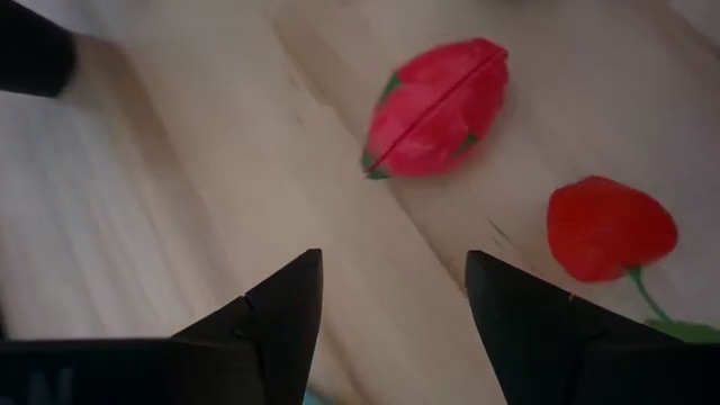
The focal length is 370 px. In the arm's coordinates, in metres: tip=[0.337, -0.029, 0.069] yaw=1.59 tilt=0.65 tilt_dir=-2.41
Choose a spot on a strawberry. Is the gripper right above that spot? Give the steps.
Strawberry: pixel (609, 225)
Going straight down, the gripper lands at: (454, 262)
Offset right in the image ≈ 0.060 m
Offset up in the image ≈ 0.013 m
Image right, in the arm's axes = (cos(yaw), sin(yaw)) = (cos(1.59), sin(1.59)) = (-0.019, 1.000)
Image up, in the arm's axes = (-sin(yaw), cos(yaw)) = (-1.000, -0.019)
Move = offset right * image right + offset up * image up = 0.060 * (-0.019, 1.000) + 0.013 * (-1.000, -0.019) = (-0.014, 0.060) m
Target = tip + move = (0.337, -0.029) + (-0.014, 0.060) = (0.323, 0.031) m
Length of the move = sqrt((-0.014)^2 + 0.060^2) = 0.062 m
Lined up (within 0.02 m)? 0.062 >= 0.02, so no
